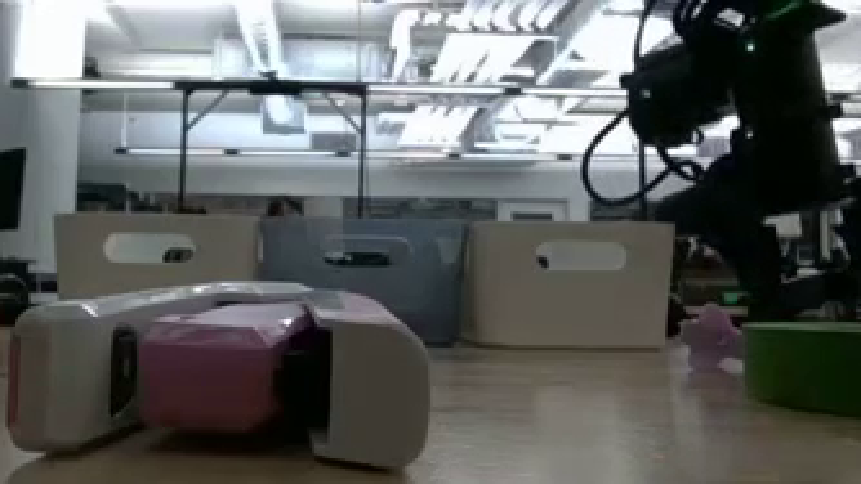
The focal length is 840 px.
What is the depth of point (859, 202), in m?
0.580
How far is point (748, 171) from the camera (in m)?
0.605
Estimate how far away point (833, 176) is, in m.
0.556
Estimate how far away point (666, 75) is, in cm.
63.8
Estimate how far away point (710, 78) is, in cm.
61.6
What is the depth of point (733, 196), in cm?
54.6
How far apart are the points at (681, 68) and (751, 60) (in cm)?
5.5
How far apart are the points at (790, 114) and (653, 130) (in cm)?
10.7
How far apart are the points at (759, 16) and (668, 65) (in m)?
0.069
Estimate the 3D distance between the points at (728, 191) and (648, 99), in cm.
12.1
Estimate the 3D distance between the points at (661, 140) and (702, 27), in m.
0.096
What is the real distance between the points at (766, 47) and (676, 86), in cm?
6.8
